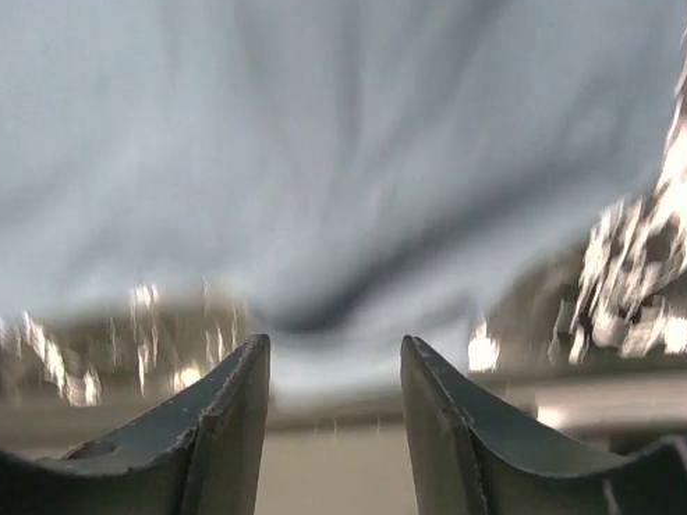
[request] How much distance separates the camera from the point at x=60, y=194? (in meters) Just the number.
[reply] 0.271
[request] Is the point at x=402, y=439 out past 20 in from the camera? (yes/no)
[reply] no
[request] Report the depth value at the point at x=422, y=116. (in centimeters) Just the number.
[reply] 23.1
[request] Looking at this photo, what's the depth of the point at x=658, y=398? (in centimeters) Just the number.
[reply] 28.9
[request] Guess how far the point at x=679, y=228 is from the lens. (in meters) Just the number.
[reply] 0.241
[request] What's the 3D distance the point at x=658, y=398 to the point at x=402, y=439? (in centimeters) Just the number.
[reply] 14.2
